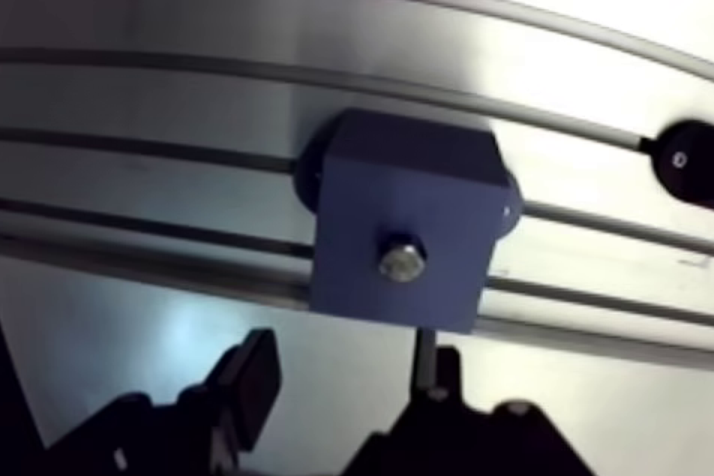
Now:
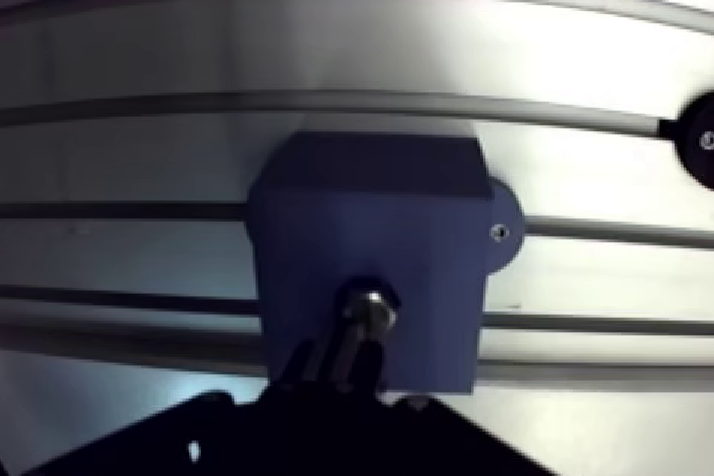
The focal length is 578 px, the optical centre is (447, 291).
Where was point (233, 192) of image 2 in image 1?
[287, 150]
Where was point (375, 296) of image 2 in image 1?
[410, 250]
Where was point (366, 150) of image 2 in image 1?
[408, 134]
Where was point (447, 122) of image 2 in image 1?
[471, 117]
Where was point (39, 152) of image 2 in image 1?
[110, 93]
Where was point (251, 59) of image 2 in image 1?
[318, 43]
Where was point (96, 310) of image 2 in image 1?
[140, 236]
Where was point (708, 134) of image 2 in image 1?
[679, 154]
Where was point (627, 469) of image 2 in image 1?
[580, 422]
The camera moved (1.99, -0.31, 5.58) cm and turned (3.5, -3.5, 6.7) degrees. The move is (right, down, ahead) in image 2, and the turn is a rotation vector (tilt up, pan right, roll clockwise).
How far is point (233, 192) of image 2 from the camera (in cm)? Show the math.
In image 1: (287, 150)
Lens distortion: too large to triangulate
Depth by eye ≈ 23.6 cm
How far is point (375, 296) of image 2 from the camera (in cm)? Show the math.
In image 1: (410, 250)
Lens distortion: small
Without the rotation = (410, 250) rotated by (-3.5, 3.5, -6.7) degrees = (443, 288)
Parallax in x = 443 - 375 = 68 px
Pixels from centre = 443 - 447 = -4 px
Depth = (focal length × move right - pixels from centre × move ahead) / parallax = (578 × 1.99 - (-4) × 5.58) / 68 = (1150.22 - (-22.32)) / 68 = 1172.54 / 68 = 17.2 cm
